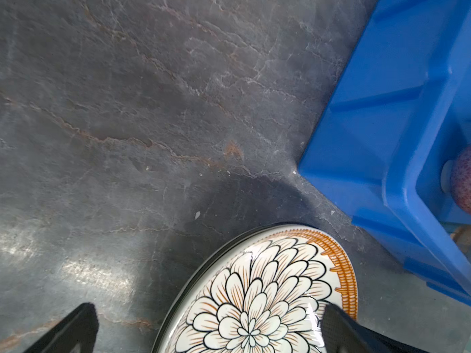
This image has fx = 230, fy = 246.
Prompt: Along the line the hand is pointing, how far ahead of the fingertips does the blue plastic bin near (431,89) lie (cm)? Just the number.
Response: 8.6

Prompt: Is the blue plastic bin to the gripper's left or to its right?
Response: right

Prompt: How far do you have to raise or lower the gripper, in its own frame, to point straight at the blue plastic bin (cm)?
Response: up 7.6

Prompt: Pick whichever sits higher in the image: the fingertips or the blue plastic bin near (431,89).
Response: the blue plastic bin near (431,89)

